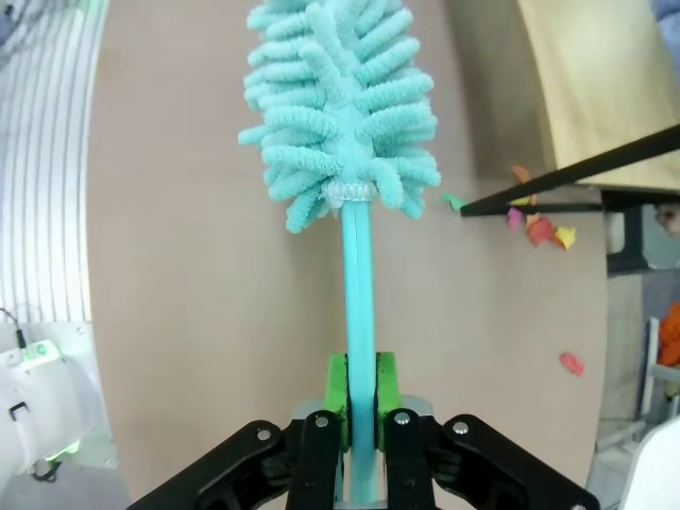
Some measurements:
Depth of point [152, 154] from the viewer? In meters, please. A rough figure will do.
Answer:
Depth: 0.37 meters.
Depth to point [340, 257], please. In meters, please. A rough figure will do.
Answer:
Somewhere near 0.36 meters.
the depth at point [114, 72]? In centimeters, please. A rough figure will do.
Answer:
Somewhere near 37 centimeters.
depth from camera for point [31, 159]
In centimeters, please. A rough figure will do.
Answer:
Approximately 44 centimeters.
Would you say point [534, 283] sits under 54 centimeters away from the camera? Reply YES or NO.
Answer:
YES.
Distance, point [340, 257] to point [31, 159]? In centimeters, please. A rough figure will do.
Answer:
Somewhere around 49 centimeters.
